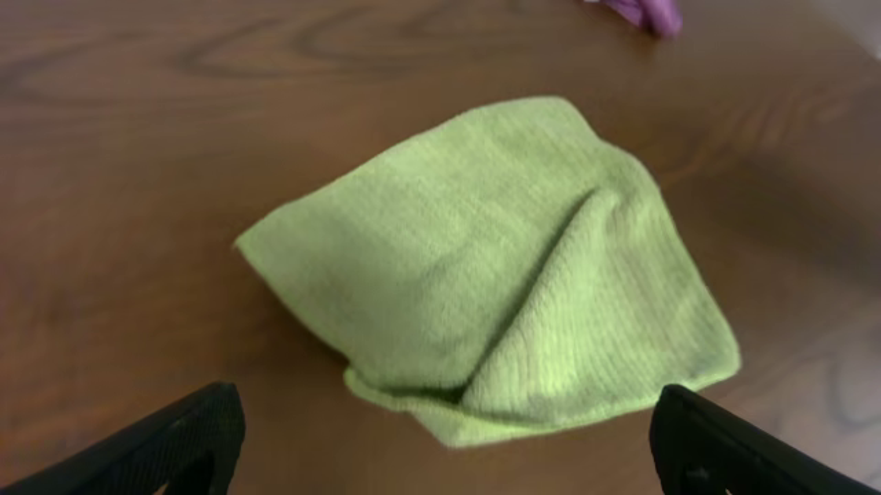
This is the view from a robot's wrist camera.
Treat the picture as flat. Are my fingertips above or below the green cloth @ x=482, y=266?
In the picture, the fingertips are below the green cloth @ x=482, y=266.
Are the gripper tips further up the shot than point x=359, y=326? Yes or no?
No.
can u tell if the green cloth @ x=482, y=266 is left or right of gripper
I'd say right.
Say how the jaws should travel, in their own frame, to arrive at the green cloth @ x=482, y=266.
It's 0.027 m to the right, 0.076 m down and 0.204 m forward.
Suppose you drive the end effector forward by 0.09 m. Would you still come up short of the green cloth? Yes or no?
Yes.
